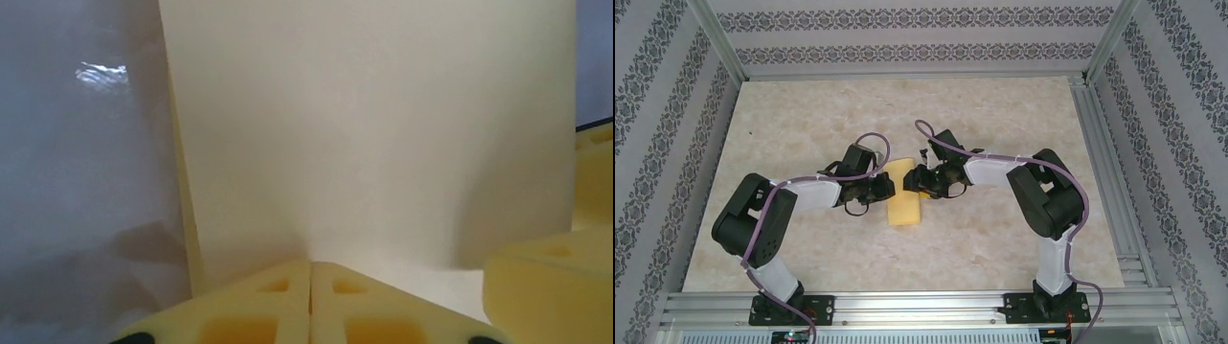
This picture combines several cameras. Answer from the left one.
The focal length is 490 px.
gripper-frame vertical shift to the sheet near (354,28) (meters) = 0.044 up
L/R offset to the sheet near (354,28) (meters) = 0.008 right
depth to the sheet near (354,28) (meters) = 0.094
